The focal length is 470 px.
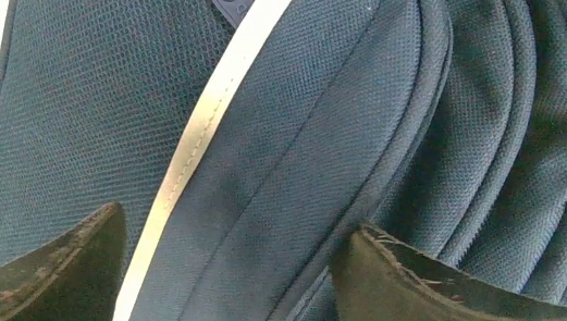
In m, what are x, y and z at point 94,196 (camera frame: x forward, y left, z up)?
(0.183, 0.077, -0.015)

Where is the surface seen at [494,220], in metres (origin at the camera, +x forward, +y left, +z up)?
(0.135, -0.057, -0.016)

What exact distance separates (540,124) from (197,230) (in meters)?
0.106

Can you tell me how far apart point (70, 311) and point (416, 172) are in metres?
0.095

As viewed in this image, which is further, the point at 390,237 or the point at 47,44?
the point at 47,44

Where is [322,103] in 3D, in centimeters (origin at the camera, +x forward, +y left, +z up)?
(12.9, -1.0, 1.5)

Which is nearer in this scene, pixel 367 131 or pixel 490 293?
pixel 490 293

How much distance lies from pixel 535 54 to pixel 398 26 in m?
0.037

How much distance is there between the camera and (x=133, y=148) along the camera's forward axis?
16.4 centimetres

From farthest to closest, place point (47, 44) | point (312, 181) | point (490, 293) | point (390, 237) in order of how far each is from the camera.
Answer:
point (47, 44) > point (312, 181) > point (390, 237) > point (490, 293)

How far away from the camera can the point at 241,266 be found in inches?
6.16

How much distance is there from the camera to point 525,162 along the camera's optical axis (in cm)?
13.1

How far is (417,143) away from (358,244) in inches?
1.29

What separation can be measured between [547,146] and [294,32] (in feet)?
0.233

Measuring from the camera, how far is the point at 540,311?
0.070 meters

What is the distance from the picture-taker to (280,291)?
153 mm

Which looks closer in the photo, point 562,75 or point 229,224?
point 562,75

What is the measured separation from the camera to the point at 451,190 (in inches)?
5.03

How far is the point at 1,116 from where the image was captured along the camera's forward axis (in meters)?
0.195

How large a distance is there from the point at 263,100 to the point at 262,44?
0.051 ft

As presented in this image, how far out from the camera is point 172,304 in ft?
0.590

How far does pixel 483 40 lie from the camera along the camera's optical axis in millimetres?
123

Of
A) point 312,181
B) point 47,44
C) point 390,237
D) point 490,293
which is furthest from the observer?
point 47,44
